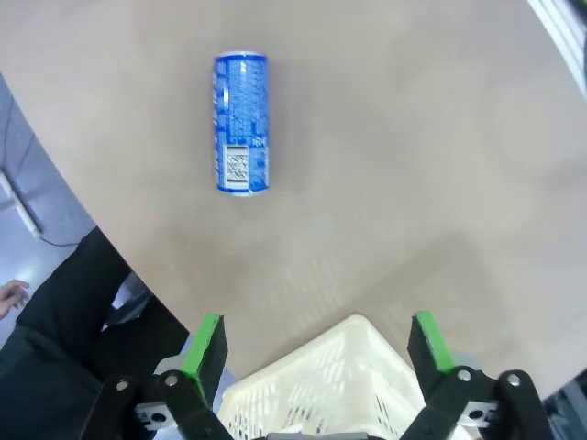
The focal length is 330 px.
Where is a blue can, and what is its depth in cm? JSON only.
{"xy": [239, 78], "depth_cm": 27.3}
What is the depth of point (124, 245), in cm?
39.8
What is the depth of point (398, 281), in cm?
37.0
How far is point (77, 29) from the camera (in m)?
0.312
